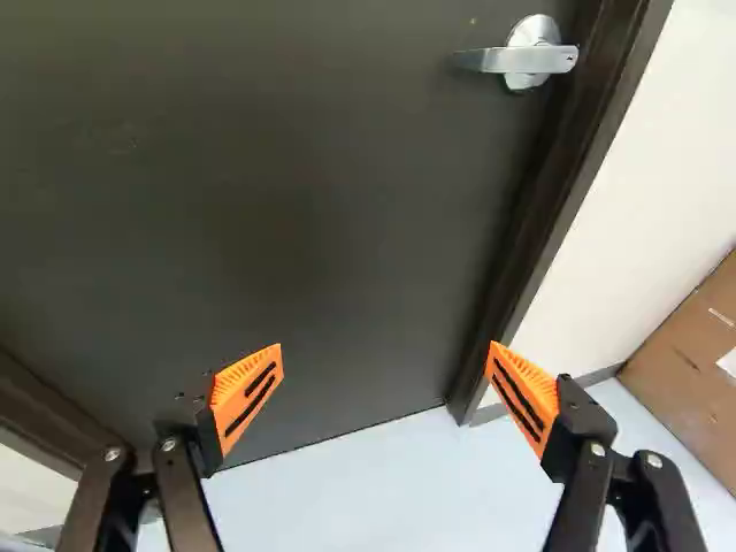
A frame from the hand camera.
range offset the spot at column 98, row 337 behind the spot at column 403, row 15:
13.8 centimetres
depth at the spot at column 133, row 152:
30.6 centimetres
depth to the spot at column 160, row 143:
30.8 centimetres
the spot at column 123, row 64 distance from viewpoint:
26.0 centimetres
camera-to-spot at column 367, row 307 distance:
56.8 centimetres
